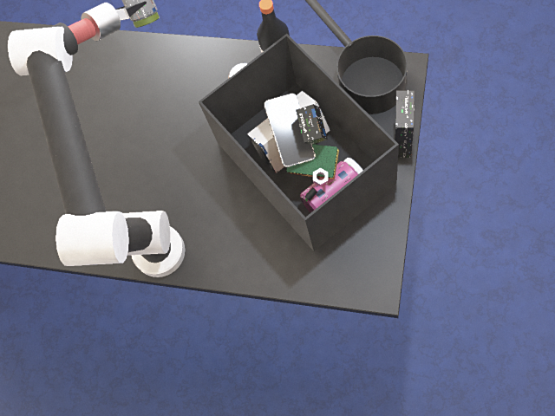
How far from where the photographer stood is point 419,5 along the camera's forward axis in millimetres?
3070

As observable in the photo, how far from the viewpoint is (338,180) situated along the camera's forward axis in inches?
69.04

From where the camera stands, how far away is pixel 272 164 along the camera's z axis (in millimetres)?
1824

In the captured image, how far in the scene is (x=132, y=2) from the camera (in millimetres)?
1752

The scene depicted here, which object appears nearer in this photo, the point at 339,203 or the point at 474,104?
the point at 339,203

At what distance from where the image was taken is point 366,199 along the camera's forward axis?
1.76 m

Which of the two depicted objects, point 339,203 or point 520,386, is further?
point 520,386

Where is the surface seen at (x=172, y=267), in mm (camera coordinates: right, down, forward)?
(-248, 140, 1792)

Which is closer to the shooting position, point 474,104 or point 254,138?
point 254,138

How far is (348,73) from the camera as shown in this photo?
6.376 ft

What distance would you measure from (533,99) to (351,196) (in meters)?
1.49

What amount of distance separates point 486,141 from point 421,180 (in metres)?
0.28

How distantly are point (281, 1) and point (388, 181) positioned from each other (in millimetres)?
1621

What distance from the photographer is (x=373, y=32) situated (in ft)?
10.02

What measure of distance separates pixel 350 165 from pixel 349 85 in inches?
10.57

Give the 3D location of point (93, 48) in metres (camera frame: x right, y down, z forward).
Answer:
(-0.502, -0.433, 2.074)

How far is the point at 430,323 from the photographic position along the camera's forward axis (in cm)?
262.4
